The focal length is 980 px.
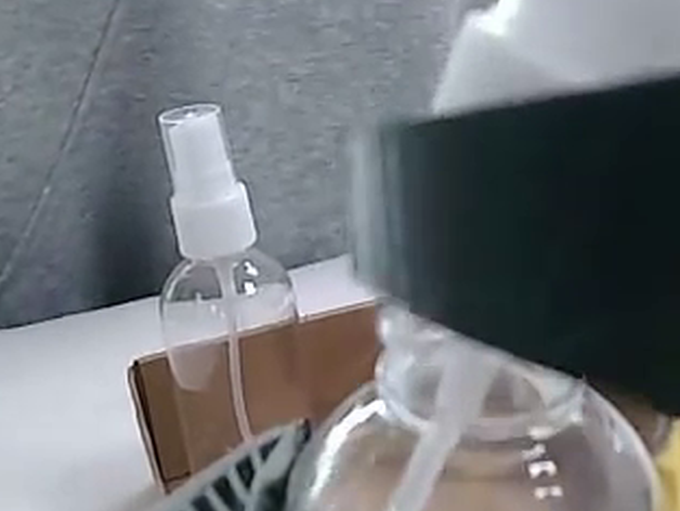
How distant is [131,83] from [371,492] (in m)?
0.418

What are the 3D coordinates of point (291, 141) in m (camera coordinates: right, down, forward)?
(-0.025, -0.060, 0.515)

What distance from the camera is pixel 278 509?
107 millimetres

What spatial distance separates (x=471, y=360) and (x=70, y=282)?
460 mm

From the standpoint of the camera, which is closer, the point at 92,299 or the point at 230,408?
the point at 230,408

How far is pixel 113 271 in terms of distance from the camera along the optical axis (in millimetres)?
530

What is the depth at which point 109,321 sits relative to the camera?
49.6 cm

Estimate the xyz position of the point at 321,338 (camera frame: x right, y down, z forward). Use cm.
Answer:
(-0.7, 3.1, 37.0)

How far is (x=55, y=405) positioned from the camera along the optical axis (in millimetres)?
433

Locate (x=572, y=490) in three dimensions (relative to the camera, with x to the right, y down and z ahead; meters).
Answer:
(0.024, 0.025, 0.101)

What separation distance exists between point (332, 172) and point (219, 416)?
0.686 ft

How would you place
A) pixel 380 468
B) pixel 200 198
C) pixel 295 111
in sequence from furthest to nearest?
pixel 295 111, pixel 200 198, pixel 380 468

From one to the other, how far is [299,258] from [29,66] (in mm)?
167

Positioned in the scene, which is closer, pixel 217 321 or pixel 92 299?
pixel 217 321

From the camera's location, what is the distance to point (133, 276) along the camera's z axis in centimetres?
53.4

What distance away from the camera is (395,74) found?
0.520 m

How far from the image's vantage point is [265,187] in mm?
519

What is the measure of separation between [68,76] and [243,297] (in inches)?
8.27

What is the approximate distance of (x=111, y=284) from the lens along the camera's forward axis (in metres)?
0.534

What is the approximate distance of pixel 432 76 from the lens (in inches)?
20.83

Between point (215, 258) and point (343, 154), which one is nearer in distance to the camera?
point (215, 258)

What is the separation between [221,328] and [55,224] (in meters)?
0.212

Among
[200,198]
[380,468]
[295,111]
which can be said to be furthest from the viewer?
[295,111]
